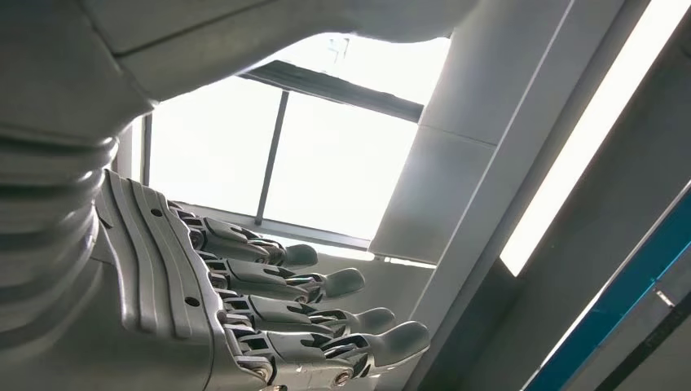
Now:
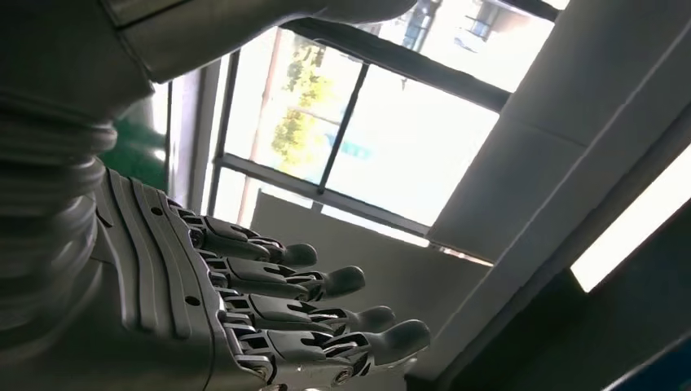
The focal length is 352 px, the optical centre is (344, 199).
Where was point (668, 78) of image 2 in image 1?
[547, 80]
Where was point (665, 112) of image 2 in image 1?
[551, 109]
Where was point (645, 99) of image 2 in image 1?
[534, 99]
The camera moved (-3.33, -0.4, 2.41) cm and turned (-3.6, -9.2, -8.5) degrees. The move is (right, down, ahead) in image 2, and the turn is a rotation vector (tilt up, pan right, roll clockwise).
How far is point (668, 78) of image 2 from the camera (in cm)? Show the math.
Match in image 1: (547, 80)
Lens distortion: small
Without the rotation = (547, 80) rotated by (3.6, 9.2, 8.5) degrees = (657, 79)
Parallax in x = 657 − 668 = -11 px
Pixels from centre = 657 − 344 = 313 px
Depth = (focal length × move right − pixels from centre × move ahead) / parallax = (352 × (-3.33) − 313 × 2.41) / (-11) = (-1172.16 − 754.33) / (-11) = -1926.49 / (-11) = 175.1 cm
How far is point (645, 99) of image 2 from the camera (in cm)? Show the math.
Match in image 1: (534, 99)
Lens distortion: small
Without the rotation = (534, 99) rotated by (3.6, 9.2, 8.5) degrees = (636, 100)
Parallax in x = 636 − 645 = -9 px, too small to triangulate
Estimated depth ≈ 180.2 cm
